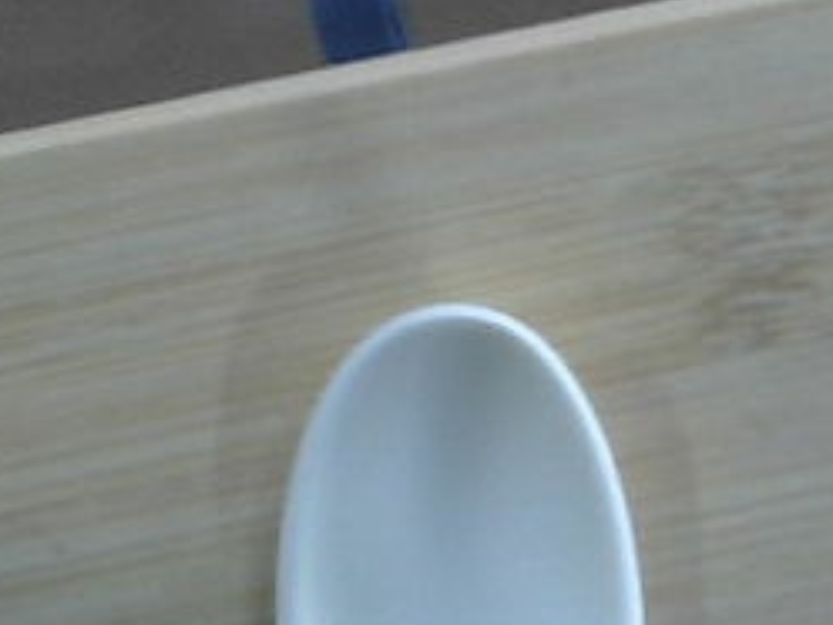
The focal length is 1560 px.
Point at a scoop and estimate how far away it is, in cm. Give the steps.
Position in the image: (458, 576)
Endpoints: (277, 618), (643, 618)
Size in the image = 643 − 277 = 366 px
Real size ≈ 3.5 cm
Distance = focal length × real size ÷ size in the image = 1560 × 3.5 ÷ 366 = 14.9 cm
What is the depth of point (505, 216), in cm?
15.2
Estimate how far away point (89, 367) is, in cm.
15.0
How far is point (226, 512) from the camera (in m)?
0.151
